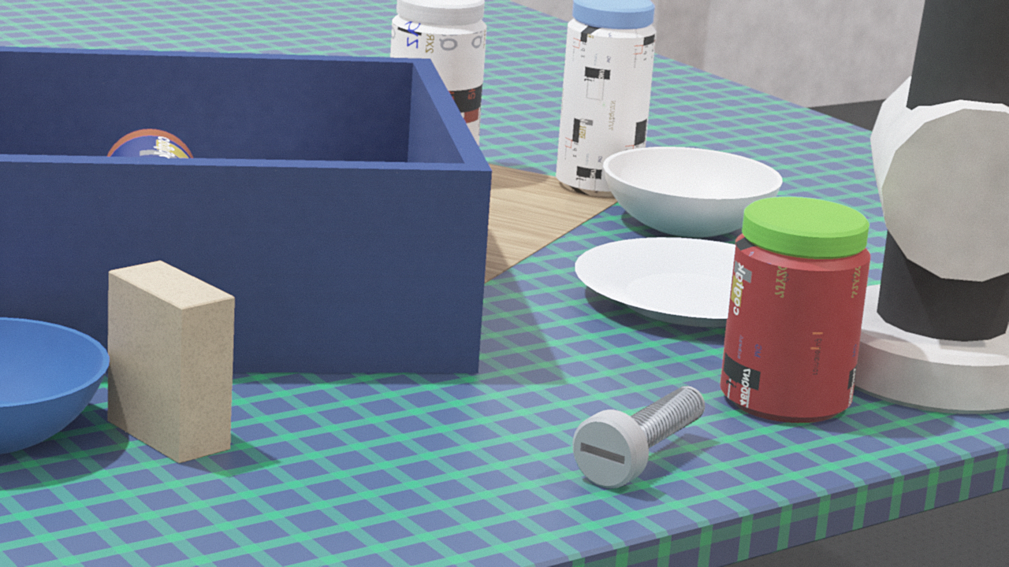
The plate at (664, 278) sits 1.41 meters from the camera.
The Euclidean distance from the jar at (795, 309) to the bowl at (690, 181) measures 0.41 meters.
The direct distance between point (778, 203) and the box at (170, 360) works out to 0.35 meters.
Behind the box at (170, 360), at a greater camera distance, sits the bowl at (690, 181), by 0.49 meters.
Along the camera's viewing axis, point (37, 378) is 1.15 meters out.
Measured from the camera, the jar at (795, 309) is 1.17 meters away.
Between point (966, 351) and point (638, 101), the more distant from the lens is point (638, 101).
